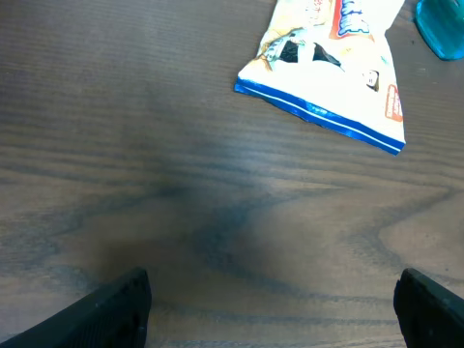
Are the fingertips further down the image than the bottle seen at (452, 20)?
Yes.
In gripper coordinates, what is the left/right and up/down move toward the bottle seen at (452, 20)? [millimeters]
Right by 177 millimeters, up by 73 millimeters.
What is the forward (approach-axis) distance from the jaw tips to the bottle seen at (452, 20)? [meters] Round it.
0.27 meters.
